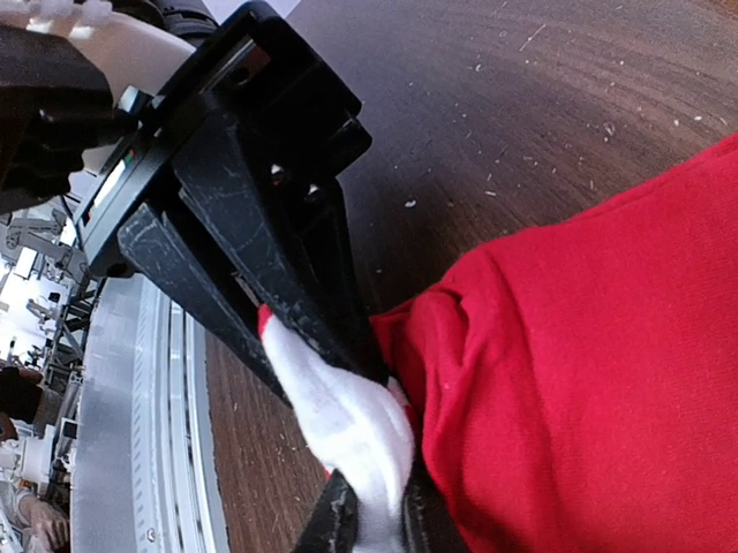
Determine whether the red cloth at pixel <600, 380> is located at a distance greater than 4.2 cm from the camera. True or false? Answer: True.
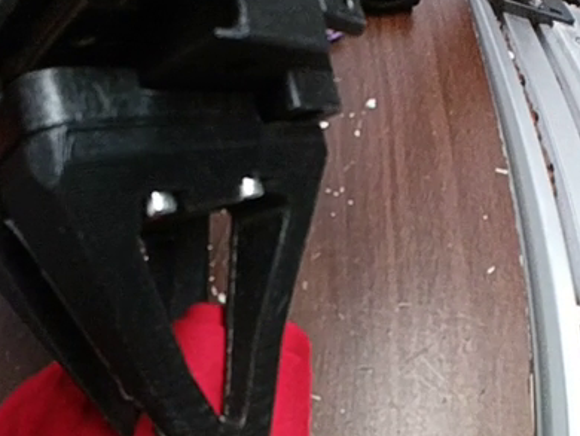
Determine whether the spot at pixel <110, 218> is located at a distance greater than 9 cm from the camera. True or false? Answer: False.
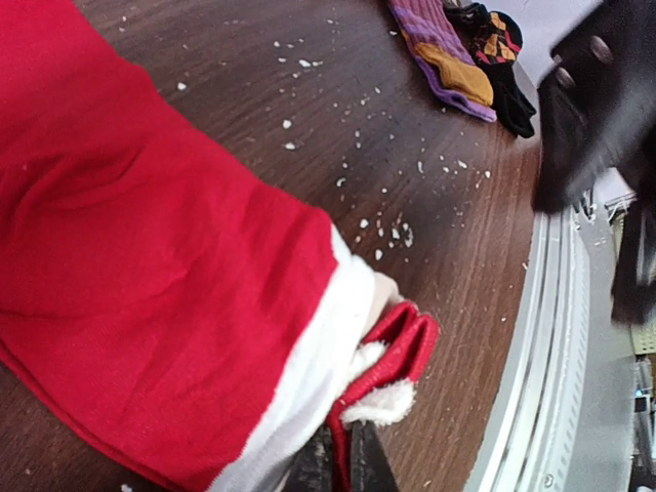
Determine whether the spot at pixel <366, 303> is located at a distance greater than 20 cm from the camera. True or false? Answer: False.
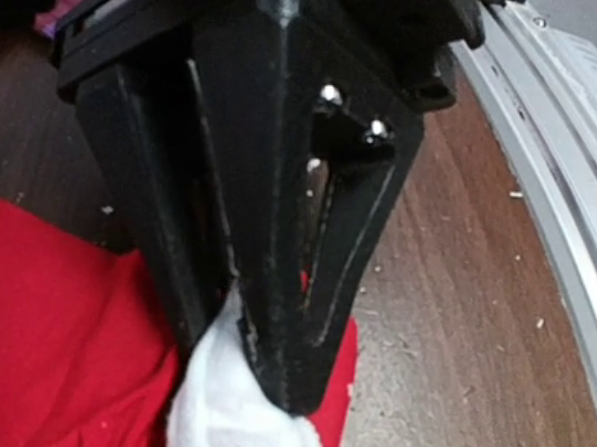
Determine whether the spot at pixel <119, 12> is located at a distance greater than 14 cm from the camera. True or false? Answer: False.
